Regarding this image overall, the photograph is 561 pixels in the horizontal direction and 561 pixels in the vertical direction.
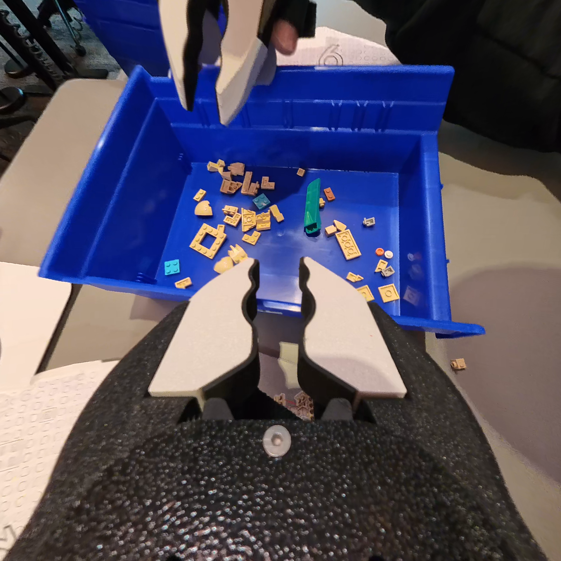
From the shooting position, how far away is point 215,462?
1.80 inches

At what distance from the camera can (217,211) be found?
283 millimetres

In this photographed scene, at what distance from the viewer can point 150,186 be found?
24.4cm

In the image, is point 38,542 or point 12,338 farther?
point 12,338

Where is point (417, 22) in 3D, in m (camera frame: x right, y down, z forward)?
(0.115, -0.217, 0.198)

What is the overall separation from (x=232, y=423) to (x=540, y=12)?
1.130 feet

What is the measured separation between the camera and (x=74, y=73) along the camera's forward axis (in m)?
1.689

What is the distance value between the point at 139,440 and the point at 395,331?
7.8 centimetres

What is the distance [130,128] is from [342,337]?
26.4 cm

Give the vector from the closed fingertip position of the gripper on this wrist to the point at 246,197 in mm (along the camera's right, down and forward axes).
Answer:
(-40, -90, 144)

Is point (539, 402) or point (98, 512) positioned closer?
point (98, 512)

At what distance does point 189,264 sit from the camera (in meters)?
0.263

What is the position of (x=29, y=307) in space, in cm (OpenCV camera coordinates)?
(-27.9, 3.0, 26.2)

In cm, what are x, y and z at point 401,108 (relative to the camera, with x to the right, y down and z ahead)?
(11.2, -15.9, 21.7)

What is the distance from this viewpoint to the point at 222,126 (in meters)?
0.259

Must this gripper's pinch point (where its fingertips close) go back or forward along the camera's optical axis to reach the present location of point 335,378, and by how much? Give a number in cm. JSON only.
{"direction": "back", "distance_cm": 7.7}

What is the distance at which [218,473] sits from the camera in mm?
44

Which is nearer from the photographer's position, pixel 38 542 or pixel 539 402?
pixel 38 542

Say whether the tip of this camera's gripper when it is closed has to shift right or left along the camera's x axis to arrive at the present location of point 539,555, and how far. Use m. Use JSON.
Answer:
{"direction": "right", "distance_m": 0.044}

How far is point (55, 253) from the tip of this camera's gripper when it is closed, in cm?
15.9

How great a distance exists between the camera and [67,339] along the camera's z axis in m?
0.250

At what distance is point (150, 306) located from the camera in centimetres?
25.5

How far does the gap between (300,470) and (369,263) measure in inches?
8.99

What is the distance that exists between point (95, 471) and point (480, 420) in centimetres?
27.0

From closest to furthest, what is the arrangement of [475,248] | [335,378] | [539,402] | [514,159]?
[335,378]
[539,402]
[475,248]
[514,159]

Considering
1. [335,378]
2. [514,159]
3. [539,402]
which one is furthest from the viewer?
[514,159]

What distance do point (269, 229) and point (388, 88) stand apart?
16.5 cm
